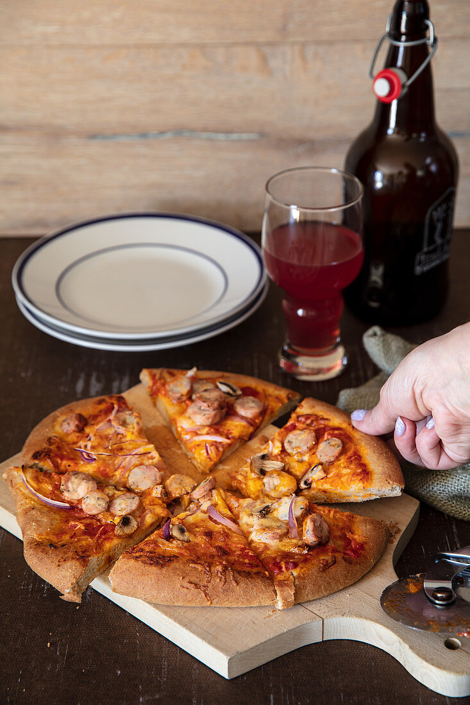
width of the drinking glass? [mm] A rough figure will do.
Answer:
74
I'm curious how long the pizza at (190, 514) is. [mm] A rough figure will do.
Answer:
253
camera to the sliced red onion at (93, 454) distance pls
[mm] A rough figure will do.
Answer:
746
what depth is the drinking glass at
[mm] A rough figure will do.
Answer:
812
Work out how long the drinking glass is. [mm] A rough figure will do.
Answer:
158
